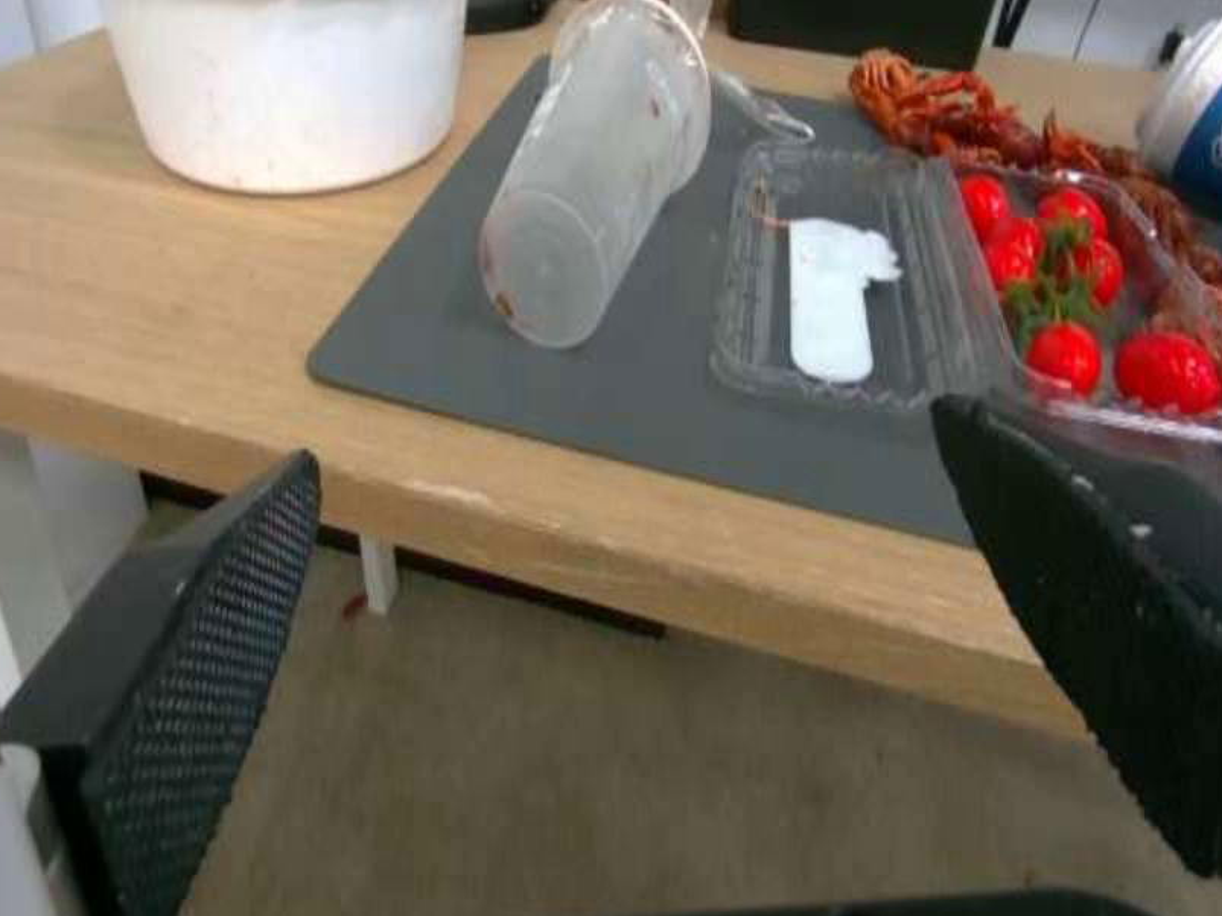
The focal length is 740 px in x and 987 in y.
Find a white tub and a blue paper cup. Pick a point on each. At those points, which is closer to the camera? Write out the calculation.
White tub: pixel (283, 15), depth ≈ 34.8 cm
Blue paper cup: pixel (1216, 119), depth ≈ 44.9 cm
Compare the depths: 34.8 < 44.9
Answer: white tub
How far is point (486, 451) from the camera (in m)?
0.27
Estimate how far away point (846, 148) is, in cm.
50.5
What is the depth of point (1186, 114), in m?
0.46
